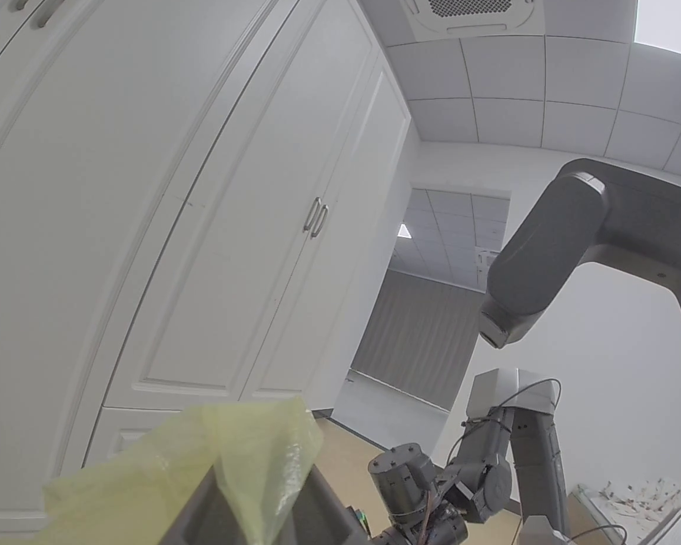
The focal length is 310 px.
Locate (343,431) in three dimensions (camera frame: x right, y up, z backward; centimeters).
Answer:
(7.1, -135.3, -247.3)

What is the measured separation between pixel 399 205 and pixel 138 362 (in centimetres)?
283.2

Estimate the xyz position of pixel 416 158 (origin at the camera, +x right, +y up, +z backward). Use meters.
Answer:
(0.824, 1.176, -3.144)

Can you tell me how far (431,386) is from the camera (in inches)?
242.77

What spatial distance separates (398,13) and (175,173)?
2.223 meters

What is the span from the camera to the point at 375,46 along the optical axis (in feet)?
3.233

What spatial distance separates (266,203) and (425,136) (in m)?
2.889

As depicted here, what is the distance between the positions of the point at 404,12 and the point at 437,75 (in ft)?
2.080

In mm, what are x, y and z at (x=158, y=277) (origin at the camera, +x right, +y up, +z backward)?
(-339, -9, -503)

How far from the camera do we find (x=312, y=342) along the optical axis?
3.440 ft

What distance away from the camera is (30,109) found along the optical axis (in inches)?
9.86

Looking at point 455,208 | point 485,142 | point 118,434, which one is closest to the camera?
point 118,434

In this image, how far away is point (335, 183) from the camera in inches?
37.14

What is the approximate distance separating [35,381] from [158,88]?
0.556m

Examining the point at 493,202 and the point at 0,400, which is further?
the point at 493,202

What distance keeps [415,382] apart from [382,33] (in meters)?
6.034

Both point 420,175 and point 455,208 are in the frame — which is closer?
point 420,175

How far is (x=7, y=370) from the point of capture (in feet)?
0.917

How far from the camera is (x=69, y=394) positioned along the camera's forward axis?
37.7cm

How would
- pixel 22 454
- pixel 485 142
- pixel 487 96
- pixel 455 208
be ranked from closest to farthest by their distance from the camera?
pixel 22 454 → pixel 487 96 → pixel 485 142 → pixel 455 208

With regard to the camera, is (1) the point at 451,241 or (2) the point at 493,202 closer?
(2) the point at 493,202

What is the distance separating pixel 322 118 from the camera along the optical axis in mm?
823

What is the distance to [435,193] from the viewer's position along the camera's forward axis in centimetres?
403.8
